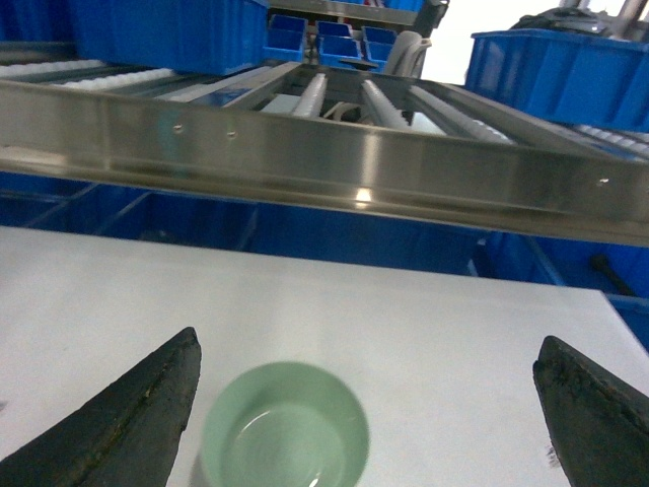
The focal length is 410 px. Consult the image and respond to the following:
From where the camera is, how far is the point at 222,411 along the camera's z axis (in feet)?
1.011

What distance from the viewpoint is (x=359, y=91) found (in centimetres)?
122.2

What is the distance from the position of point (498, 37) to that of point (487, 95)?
0.447 feet

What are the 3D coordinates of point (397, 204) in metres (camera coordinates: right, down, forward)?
(0.073, -0.057, 0.474)

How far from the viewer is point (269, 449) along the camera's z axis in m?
0.323

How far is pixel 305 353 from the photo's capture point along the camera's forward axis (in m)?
0.405

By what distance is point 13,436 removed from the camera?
312mm

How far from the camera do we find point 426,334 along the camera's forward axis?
44.8 cm

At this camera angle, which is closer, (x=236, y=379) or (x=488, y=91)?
(x=236, y=379)

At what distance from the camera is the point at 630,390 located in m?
0.081

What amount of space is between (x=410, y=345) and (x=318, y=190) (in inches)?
7.82

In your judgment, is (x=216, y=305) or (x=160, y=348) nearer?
(x=160, y=348)

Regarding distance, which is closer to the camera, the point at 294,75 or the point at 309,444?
the point at 309,444

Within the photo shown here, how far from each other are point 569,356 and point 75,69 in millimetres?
955

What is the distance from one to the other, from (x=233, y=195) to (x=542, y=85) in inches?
29.98

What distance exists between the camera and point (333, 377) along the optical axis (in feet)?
1.105

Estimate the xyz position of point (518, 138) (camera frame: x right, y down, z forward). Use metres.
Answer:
(0.321, -0.200, 0.706)
